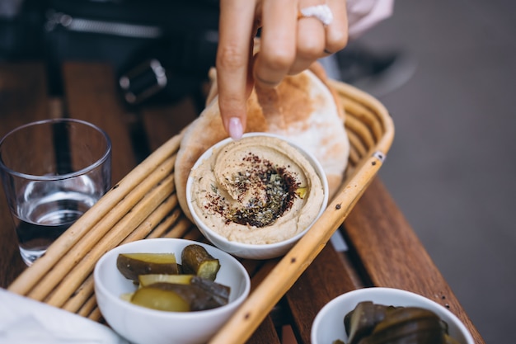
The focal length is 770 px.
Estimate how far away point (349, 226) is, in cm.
69.7
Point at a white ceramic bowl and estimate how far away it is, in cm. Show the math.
Pixel: (249, 247)
Opposite edges: (209, 240), (321, 167)
Apparent size = sqrt((321 - 209)^2 + (240 - 167)^2) = 134 px
True size ≈ 10.0 cm
Depth = focal length * true size / apparent size = 770 * 10.0 / 134 = 57.5 cm
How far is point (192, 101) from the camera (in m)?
0.84
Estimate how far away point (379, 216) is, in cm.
71.0
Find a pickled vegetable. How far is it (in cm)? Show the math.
Pixel: (192, 295)
Opposite edges: (142, 288), (226, 303)
Apparent size = sqrt((226 - 142)^2 + (303 - 288)^2) = 85 px
True size ≈ 5.8 cm
Depth = focal length * true size / apparent size = 770 * 5.8 / 85 = 52.5 cm
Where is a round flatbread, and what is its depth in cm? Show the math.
Pixel: (279, 117)
Opposite edges: (180, 143), (344, 114)
Apparent size = sqrt((344 - 180)^2 + (143 - 114)^2) = 167 px
True size ≈ 14.6 cm
Depth = focal length * true size / apparent size = 770 * 14.6 / 167 = 67.3 cm
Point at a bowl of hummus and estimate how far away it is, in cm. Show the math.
Pixel: (255, 194)
Opposite edges: (188, 202), (326, 187)
Apparent size = sqrt((326 - 188)^2 + (202 - 187)^2) = 139 px
True size ≈ 11.0 cm
Depth = focal length * true size / apparent size = 770 * 11.0 / 139 = 60.9 cm
